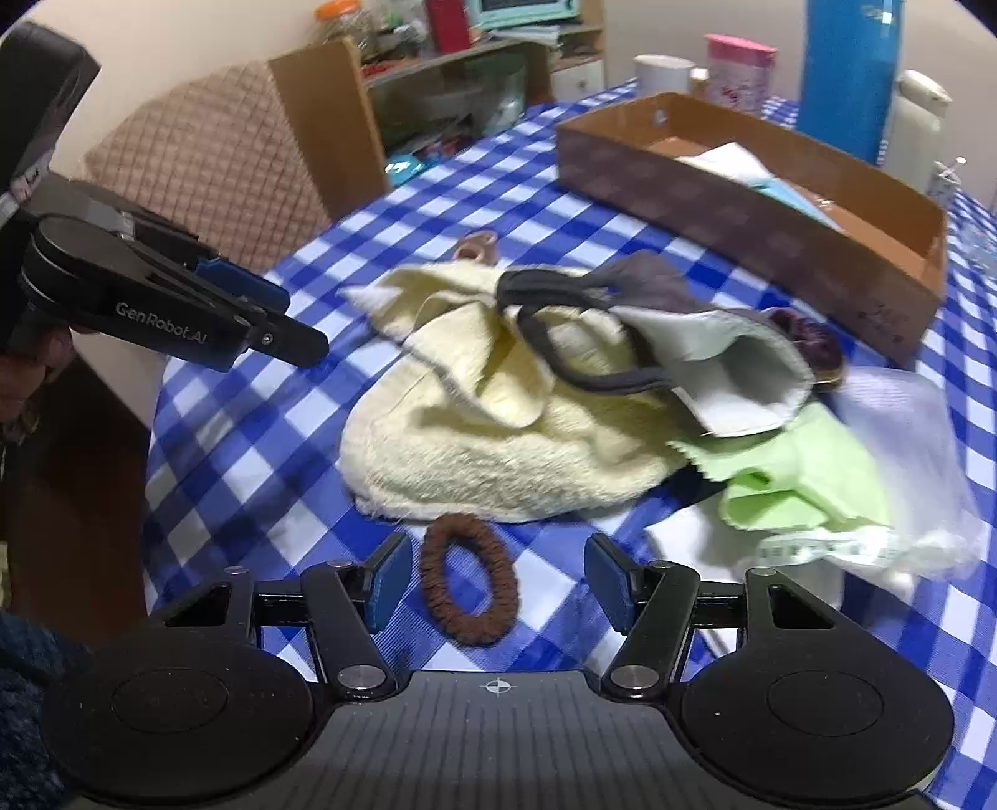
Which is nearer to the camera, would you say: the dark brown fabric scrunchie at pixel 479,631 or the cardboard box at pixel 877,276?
dark brown fabric scrunchie
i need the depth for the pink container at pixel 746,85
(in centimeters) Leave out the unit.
40.6
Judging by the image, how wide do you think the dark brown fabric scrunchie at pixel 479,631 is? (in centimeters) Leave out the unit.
3.9
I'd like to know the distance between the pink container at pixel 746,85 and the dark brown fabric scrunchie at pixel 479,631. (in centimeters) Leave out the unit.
65.4
